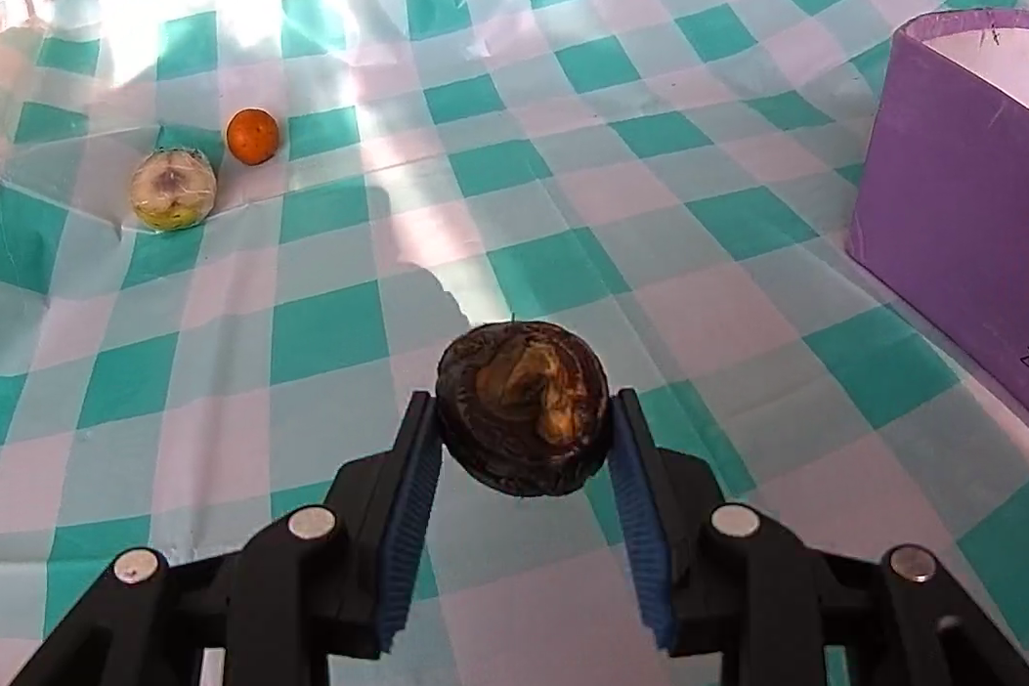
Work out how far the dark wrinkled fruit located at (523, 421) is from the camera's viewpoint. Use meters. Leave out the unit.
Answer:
0.107
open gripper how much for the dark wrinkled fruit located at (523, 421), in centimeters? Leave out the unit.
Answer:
3.3
